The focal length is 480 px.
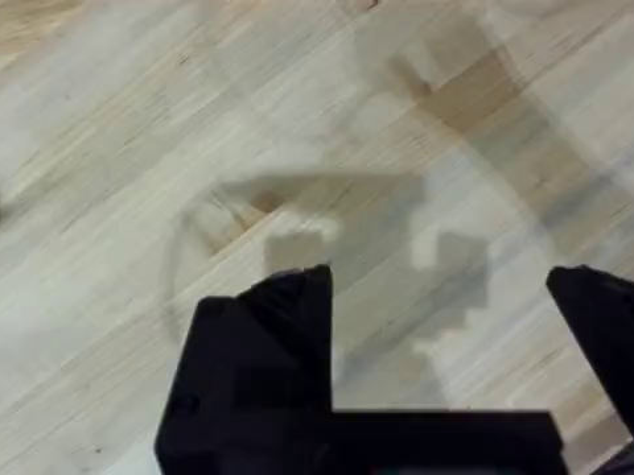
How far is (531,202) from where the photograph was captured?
16.42 inches

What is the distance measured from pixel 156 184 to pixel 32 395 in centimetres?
20.6

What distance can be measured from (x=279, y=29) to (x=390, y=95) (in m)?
0.110

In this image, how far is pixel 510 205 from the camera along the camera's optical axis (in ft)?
1.366

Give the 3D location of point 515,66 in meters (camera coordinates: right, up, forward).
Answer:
(0.174, 0.149, 0.416)

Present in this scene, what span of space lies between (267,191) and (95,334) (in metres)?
0.188

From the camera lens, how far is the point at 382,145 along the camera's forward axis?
415mm

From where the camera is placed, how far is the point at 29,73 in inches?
16.08

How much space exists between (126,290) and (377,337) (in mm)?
218

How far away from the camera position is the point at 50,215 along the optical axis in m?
0.410

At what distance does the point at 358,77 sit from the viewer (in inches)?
16.29

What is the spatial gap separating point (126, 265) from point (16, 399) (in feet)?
0.474

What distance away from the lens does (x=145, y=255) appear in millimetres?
412

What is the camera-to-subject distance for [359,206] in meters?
0.415

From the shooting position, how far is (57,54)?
409mm

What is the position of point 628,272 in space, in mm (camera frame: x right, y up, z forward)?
(278, -31, 421)

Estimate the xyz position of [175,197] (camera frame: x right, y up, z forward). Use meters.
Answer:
(-0.120, 0.034, 0.412)

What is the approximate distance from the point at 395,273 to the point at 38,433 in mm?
331
